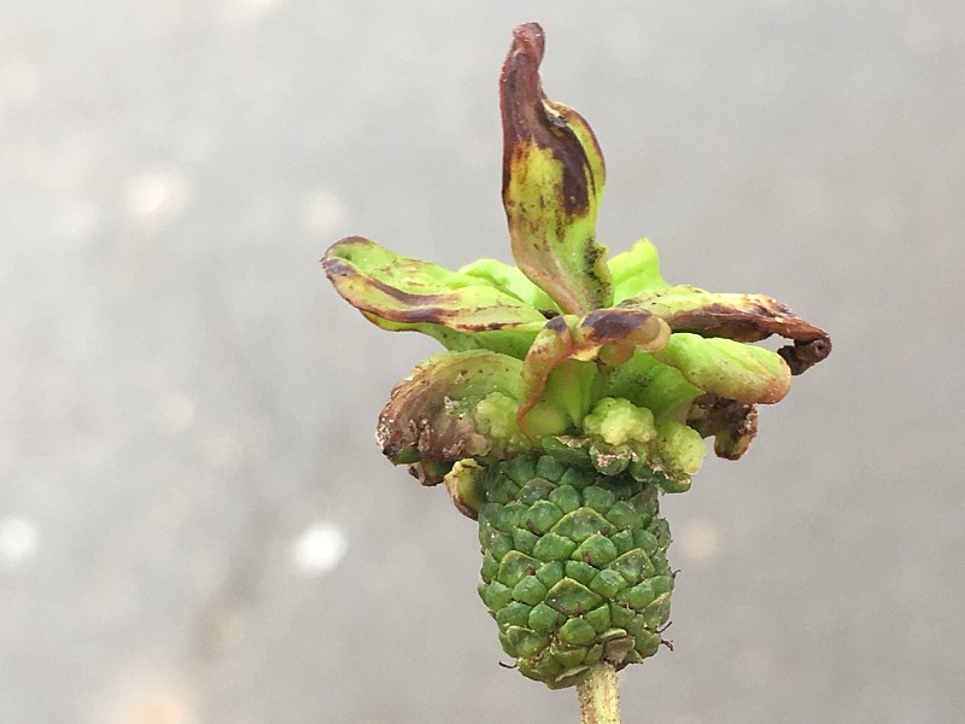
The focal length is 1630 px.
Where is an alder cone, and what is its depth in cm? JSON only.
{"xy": [573, 566], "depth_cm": 10.8}
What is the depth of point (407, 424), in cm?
11.2
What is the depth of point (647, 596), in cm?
11.0
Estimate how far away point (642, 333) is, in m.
0.10
